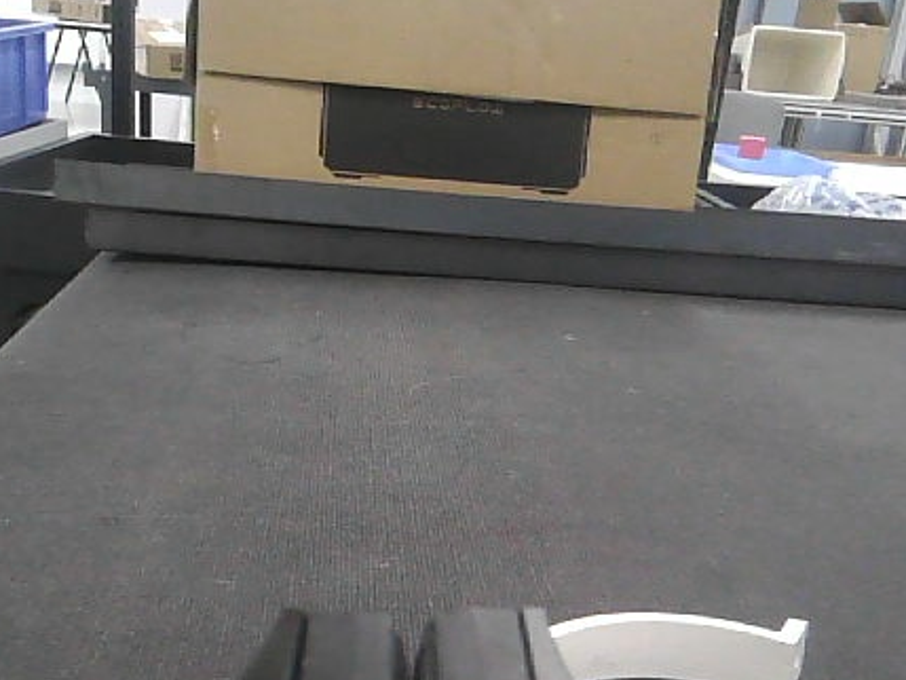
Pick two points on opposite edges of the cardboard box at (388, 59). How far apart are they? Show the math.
Physical size ≈ 45.2 cm
Opposite edges: (200, 44), (707, 86)
Size in pixels = √((707 − 200)² + (86 − 44)²) = 509 px
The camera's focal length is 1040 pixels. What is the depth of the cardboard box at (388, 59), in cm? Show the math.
Depth = focal length × physical size / size in pixels = 1040 × 45.2 / 509 = 92.4 cm
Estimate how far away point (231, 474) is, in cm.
54.0
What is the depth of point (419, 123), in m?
0.935
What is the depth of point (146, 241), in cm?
93.7
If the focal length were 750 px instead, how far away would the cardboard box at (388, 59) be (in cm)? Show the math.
Depth = focal length × physical size / size in pixels = 750 × 45.2 / 509 = 66.6 cm
